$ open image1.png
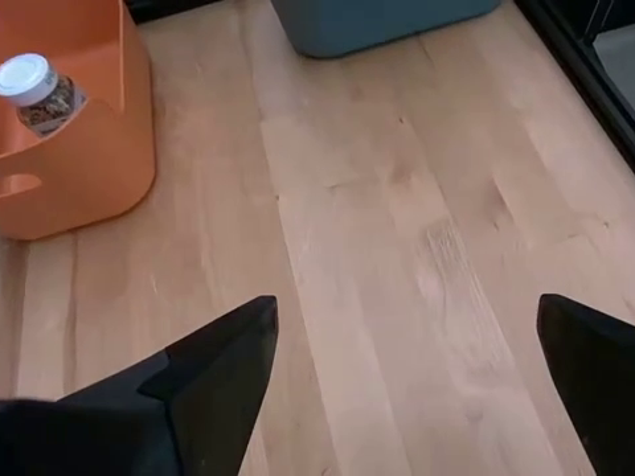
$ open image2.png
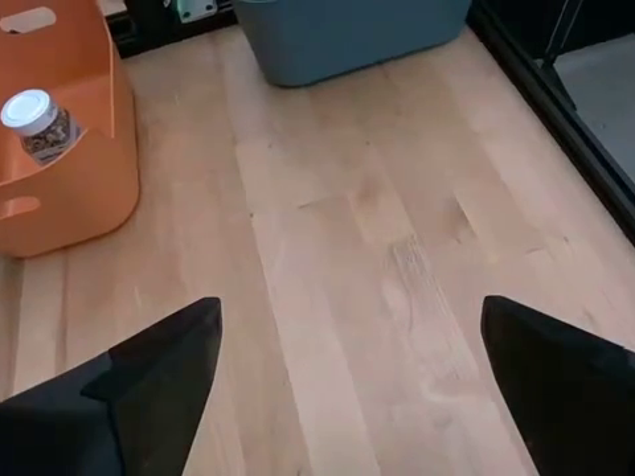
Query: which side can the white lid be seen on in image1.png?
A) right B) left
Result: B
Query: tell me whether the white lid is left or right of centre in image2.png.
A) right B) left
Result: B
